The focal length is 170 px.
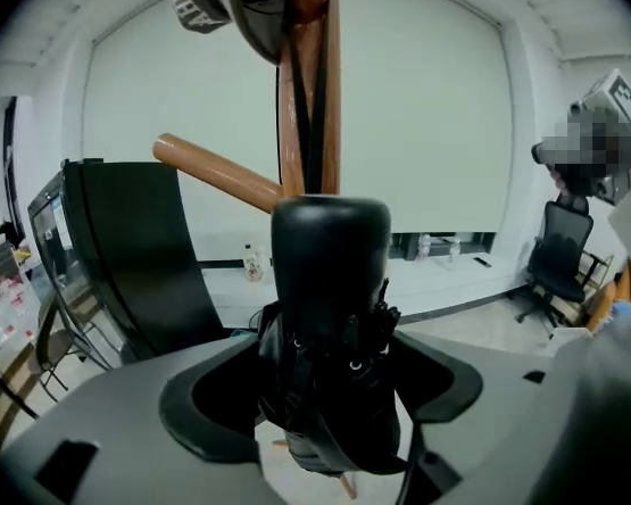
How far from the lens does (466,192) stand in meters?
0.868

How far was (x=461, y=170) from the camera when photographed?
31.74 inches

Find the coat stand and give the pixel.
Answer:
(309, 97)

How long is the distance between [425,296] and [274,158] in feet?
3.596

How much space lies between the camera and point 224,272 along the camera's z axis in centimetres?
107.9

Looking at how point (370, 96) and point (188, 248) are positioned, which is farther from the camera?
point (370, 96)

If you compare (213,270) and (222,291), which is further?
(213,270)

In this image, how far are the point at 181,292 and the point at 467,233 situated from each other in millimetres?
1920

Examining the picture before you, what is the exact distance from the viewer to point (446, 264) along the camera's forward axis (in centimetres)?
99.0

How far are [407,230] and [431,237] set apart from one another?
0.373 metres

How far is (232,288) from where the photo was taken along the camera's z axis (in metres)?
0.942

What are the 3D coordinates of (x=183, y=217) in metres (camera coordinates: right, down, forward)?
(-0.486, -0.124, 0.547)

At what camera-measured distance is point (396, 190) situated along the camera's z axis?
0.883 metres

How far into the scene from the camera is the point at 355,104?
0.690 m

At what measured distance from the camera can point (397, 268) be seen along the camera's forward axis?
1.016 metres

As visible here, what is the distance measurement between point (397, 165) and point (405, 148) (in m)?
0.108

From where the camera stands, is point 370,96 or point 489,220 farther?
point 489,220

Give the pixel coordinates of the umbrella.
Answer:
(331, 290)

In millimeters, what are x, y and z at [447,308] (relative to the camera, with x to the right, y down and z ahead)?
(713, 314, 760)
